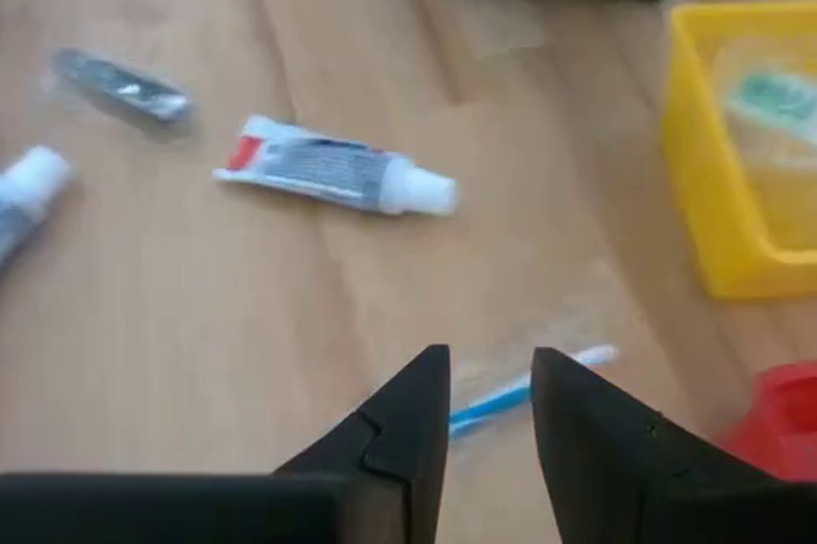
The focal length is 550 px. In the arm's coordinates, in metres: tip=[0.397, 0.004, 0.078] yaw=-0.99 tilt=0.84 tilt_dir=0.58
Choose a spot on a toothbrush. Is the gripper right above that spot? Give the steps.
Toothbrush: pixel (506, 394)
Going straight down, the gripper lands at: (478, 446)
Gap right in the picture ≈ 0.010 m
Gap up in the picture ≈ 0.016 m
Picture right, in the arm's axes = (cos(yaw), sin(yaw)) = (cos(-0.99), sin(-0.99)) = (0.549, -0.836)
Picture up, in the arm's axes = (-sin(yaw), cos(yaw)) = (0.836, 0.549)
Move = gap right * picture right + gap up * picture up = 0.010 * (0.549, -0.836) + 0.016 * (0.836, 0.549) = (0.019, 0.000) m
Goal = tip + move = (0.397, 0.004) + (0.019, 0.000) = (0.416, 0.004) m
Length of the move = sqrt(0.019^2 + 0.000^2) = 0.019 m
Lined up (within 0.02 m)? 0.019 < 0.02, so yes
